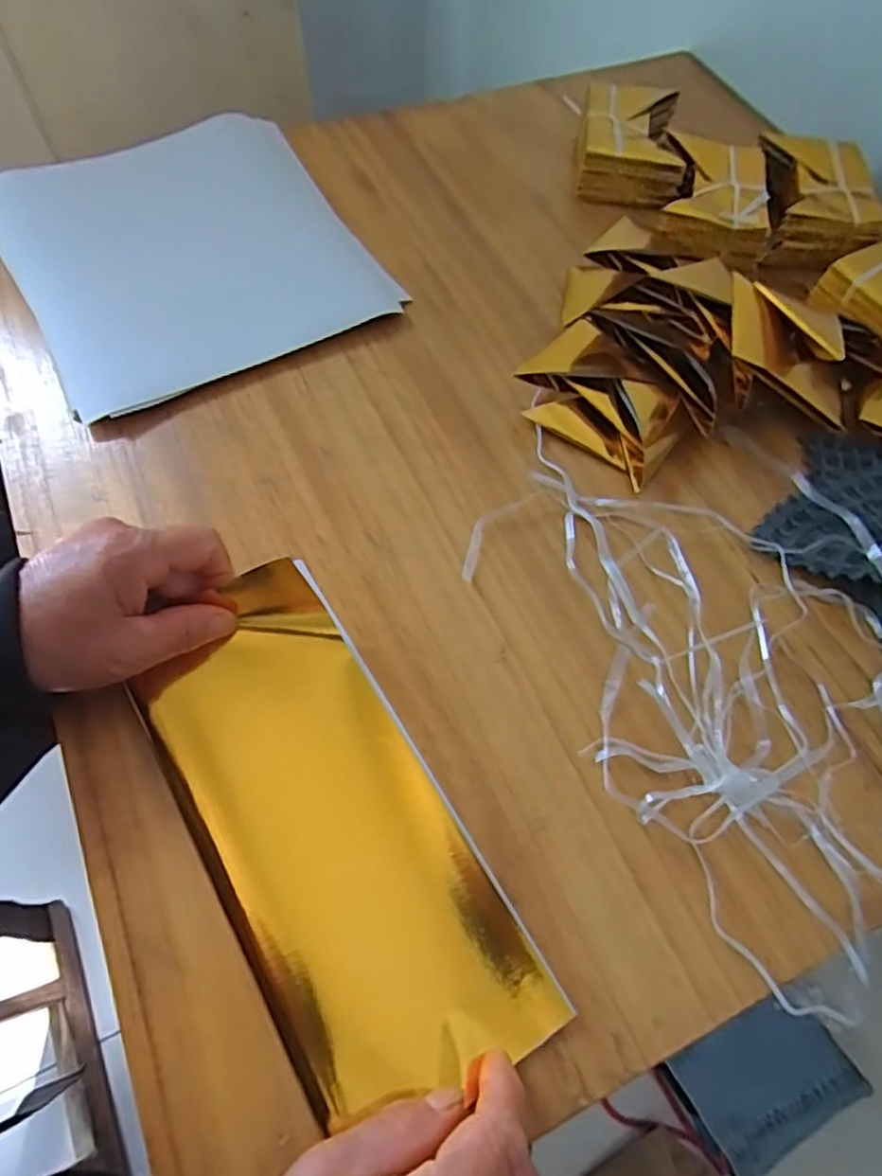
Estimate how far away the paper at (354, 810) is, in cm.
28.9
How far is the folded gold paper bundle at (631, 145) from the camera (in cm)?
52.9
